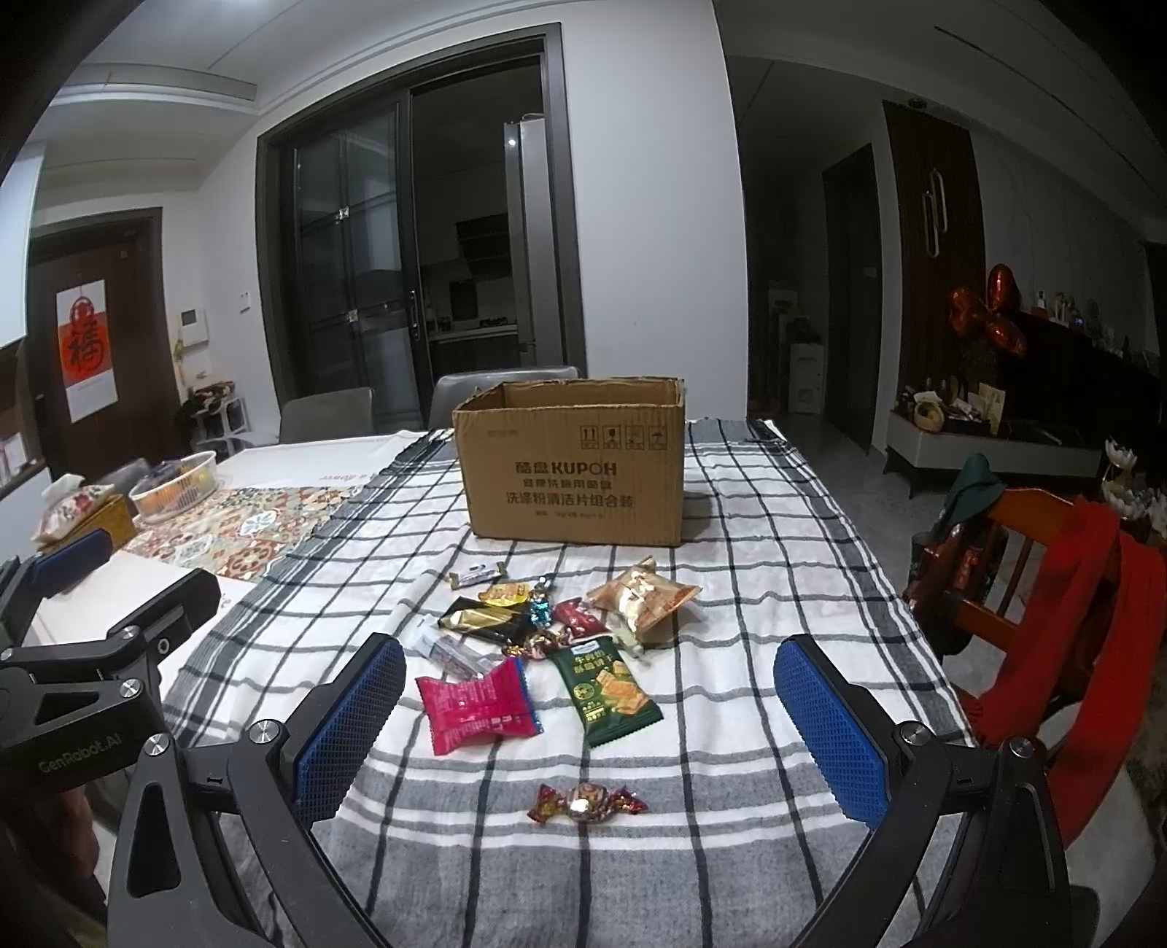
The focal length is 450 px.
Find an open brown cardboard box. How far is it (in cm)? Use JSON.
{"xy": [577, 475], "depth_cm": 44.7}
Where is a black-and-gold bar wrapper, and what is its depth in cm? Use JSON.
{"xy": [486, 620], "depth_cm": 36.5}
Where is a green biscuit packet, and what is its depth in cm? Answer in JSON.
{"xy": [606, 690], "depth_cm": 29.1}
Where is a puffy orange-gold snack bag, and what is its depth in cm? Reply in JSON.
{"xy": [642, 595], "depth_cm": 34.7}
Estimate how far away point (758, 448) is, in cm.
72.6
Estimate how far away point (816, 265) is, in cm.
298.2
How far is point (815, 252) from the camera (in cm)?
293.6
